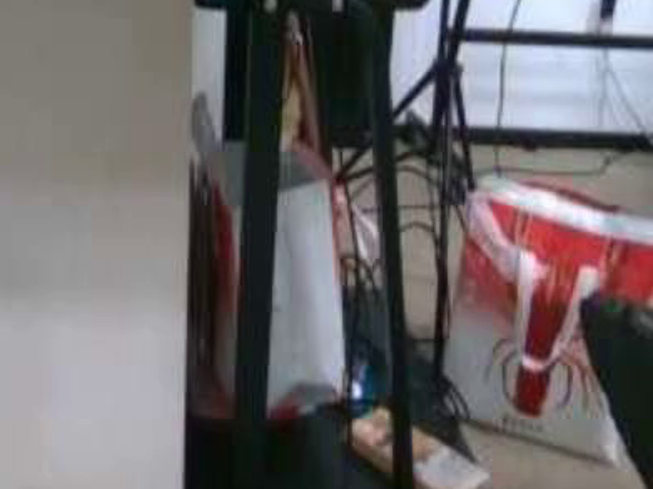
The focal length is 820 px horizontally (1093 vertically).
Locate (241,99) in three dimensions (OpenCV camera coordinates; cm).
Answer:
(-13.4, -16.7, 125.9)

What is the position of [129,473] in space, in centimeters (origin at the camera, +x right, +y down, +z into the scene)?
(-21.6, 19.0, 86.9)

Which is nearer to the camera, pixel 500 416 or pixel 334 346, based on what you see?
pixel 334 346

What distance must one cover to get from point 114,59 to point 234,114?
50.3 centimetres

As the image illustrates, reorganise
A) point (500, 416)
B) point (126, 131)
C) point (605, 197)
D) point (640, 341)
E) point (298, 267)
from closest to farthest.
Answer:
point (640, 341)
point (126, 131)
point (298, 267)
point (500, 416)
point (605, 197)

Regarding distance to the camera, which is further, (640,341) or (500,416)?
(500,416)

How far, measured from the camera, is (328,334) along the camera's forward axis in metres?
1.128

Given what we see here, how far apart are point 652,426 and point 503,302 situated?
129.5cm

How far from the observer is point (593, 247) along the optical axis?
4.457 feet

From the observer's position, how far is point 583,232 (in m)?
1.369

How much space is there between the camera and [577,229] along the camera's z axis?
137.3 cm

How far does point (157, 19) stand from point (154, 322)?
0.234 m

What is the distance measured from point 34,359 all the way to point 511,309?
81.8 cm

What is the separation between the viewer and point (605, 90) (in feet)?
9.992

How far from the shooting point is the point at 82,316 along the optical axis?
81.4 centimetres

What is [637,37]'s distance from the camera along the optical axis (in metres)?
2.905

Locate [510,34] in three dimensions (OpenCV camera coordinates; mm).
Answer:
(559, -493, 2729)

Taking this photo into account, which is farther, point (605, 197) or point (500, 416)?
point (605, 197)

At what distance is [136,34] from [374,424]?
0.626 m

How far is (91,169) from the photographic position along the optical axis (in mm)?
778

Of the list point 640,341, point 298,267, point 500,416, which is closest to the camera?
point 640,341

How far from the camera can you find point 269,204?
37.22 inches

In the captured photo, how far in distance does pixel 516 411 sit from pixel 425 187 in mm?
967
